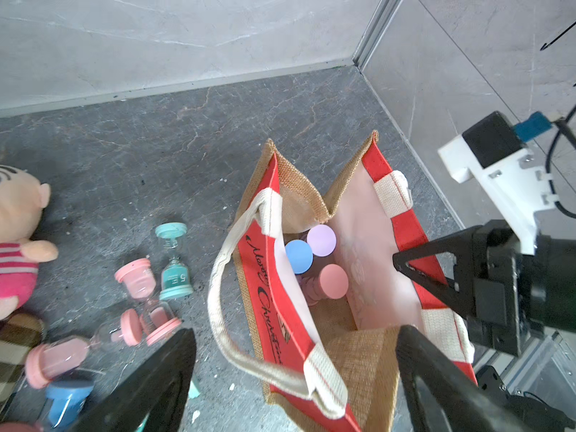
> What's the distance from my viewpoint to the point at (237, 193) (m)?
It's roughly 0.458 m from the lens.
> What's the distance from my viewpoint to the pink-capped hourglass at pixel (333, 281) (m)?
It's roughly 0.334 m from the lens.
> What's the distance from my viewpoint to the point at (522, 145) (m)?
It's roughly 0.156 m from the lens.
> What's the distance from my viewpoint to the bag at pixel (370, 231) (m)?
It's roughly 0.283 m from the lens.
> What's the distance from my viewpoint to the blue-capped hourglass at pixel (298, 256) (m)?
It's roughly 0.321 m from the lens.
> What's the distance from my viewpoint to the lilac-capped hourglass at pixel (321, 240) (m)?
It's roughly 0.335 m from the lens.
